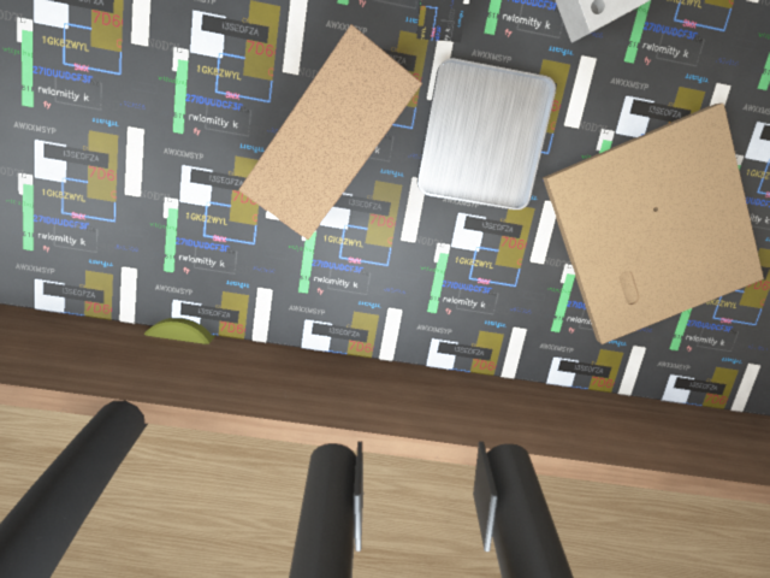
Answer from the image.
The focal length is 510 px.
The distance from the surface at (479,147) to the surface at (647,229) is 22 cm.
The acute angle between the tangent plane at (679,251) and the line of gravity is 90°.
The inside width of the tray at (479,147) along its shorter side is 12 cm.
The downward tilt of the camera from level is 75°.
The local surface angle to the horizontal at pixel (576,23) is 90°.
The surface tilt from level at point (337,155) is 0°.
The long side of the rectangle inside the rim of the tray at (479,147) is 14 cm.
